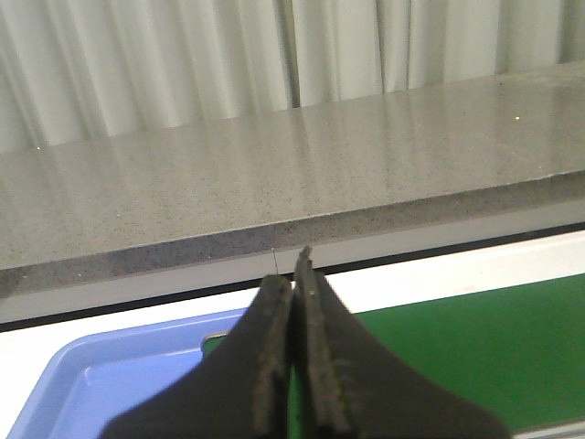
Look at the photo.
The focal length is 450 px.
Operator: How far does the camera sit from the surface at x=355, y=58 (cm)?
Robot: 107.5
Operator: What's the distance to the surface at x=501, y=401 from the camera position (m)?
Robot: 0.326
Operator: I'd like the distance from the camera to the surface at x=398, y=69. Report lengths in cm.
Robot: 110.2
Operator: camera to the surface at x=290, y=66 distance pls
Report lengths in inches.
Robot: 42.6
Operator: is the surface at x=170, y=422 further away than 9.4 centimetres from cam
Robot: nope
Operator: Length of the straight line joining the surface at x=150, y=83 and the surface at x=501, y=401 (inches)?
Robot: 37.7
